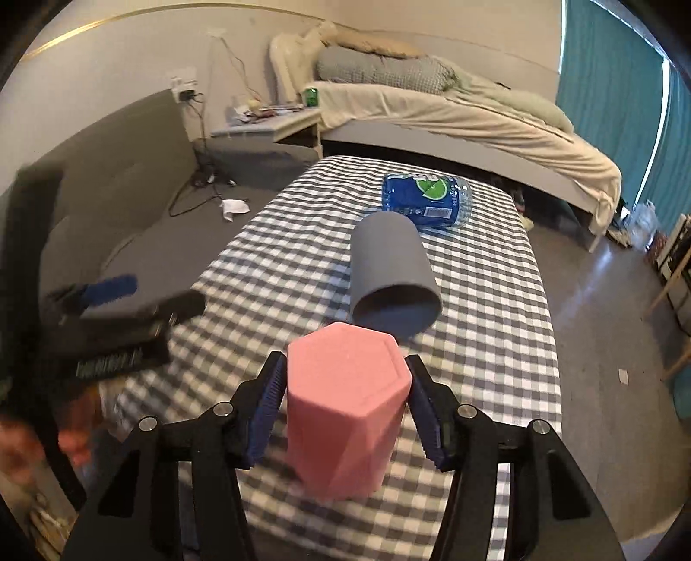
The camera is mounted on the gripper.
**Question:** From this vantage point, how far off is the checked table at [496, 344] in cm? Roughly is fine. Tell me briefly.
**Answer:** Roughly 21 cm.

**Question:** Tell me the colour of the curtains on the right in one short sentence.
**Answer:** The curtains are teal.

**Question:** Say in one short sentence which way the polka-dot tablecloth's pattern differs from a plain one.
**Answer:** The tablecloth isn't polka-dot; it has a black and white checked pattern.

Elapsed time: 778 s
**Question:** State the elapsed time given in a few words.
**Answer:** 778 s

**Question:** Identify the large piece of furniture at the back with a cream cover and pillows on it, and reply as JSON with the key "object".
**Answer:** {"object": "bed"}

